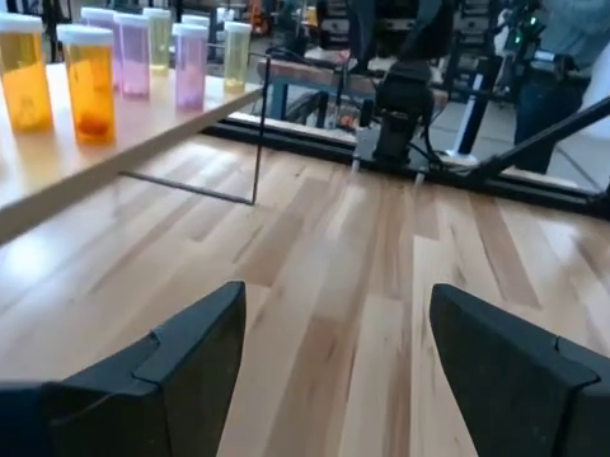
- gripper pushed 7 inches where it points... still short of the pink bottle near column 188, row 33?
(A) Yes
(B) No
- A
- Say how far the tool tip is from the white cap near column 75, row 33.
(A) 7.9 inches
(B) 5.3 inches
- A
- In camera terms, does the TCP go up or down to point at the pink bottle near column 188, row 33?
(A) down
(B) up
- B
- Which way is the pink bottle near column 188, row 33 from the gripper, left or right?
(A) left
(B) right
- A
